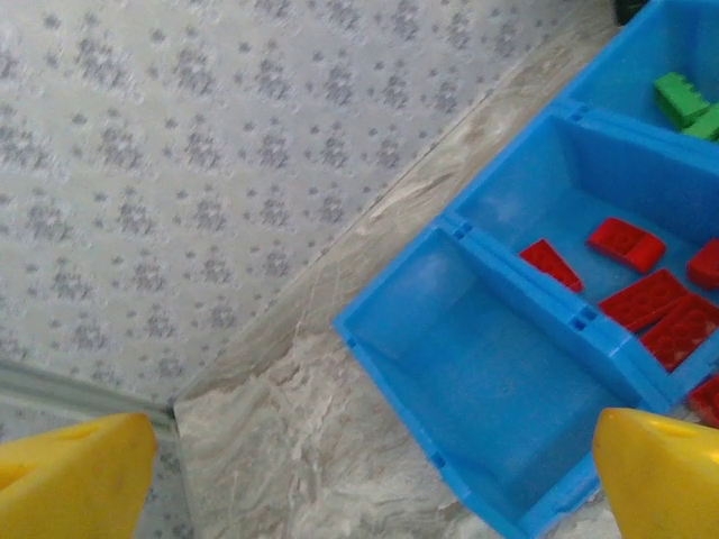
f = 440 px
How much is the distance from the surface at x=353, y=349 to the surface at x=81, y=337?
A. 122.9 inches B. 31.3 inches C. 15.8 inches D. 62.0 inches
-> C
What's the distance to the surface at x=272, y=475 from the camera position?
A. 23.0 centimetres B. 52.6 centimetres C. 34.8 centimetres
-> B
